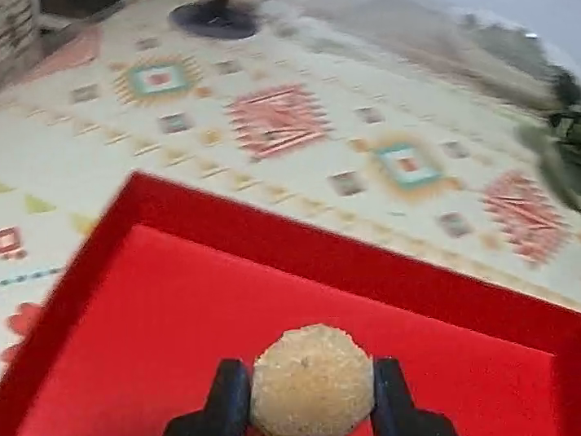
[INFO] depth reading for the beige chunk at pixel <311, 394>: 10.8 cm
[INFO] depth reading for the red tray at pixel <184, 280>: 21.8 cm
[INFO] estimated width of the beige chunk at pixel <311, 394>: 3.0 cm
